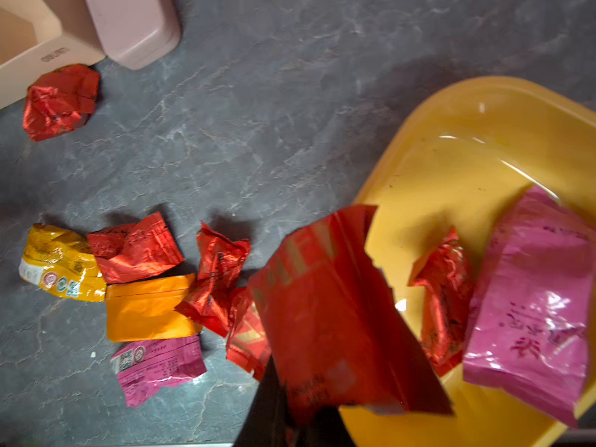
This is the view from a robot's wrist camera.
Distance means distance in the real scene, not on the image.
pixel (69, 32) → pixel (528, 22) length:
37.1 centimeters
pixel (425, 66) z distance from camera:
20.0 centimeters
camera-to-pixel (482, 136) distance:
18.9 centimeters
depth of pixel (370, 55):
20.7 centimeters
